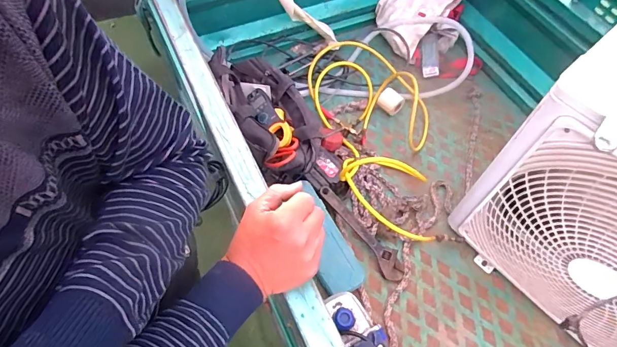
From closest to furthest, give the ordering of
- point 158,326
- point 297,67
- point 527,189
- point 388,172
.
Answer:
point 158,326, point 527,189, point 388,172, point 297,67

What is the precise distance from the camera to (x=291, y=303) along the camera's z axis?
454 millimetres

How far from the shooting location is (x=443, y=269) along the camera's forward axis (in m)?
0.989

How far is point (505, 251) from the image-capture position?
87.7cm

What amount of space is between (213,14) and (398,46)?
2.046 feet

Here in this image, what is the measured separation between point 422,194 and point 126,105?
2.971 ft

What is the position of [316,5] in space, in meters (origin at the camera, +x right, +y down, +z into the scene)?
(0.027, -0.568, 1.320)

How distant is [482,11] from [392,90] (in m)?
0.486

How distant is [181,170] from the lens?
353 millimetres

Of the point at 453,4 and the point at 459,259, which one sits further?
the point at 453,4

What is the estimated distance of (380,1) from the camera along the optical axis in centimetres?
143.6

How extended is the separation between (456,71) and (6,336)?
4.609 ft

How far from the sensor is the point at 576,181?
0.638m

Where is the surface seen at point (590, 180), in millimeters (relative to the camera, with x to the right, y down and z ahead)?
(446, 12, 618)

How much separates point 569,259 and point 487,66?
2.712ft

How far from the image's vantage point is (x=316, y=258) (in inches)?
17.45

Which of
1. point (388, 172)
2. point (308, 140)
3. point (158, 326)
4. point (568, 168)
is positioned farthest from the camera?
point (388, 172)

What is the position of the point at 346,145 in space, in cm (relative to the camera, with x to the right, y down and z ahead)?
(11.1, -8.1, 114.8)

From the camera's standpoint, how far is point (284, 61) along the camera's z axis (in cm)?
133.7

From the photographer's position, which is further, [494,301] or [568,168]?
[494,301]

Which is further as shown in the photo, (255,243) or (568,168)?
(568,168)

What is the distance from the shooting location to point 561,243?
72.0cm

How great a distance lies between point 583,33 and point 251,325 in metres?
1.344
